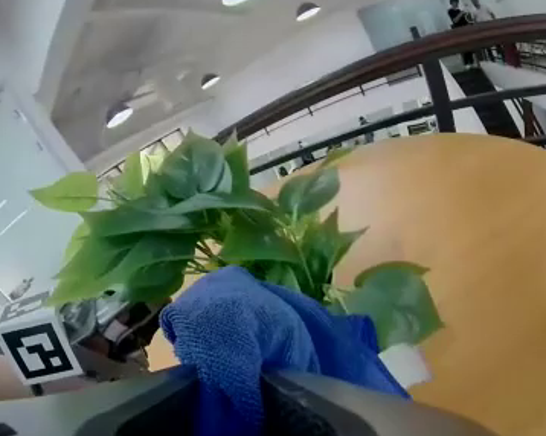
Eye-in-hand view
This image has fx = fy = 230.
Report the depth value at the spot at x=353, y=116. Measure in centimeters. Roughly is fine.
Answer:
The camera is 608 cm from the spot at x=353, y=116.
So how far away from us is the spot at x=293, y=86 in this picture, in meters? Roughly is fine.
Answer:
I'd estimate 5.95 m.
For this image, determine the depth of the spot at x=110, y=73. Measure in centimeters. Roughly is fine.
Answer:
That's 346 cm.
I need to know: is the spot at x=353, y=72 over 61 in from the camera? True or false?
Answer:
False
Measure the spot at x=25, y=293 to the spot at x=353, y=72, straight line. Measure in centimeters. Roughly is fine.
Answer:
Roughly 217 cm.
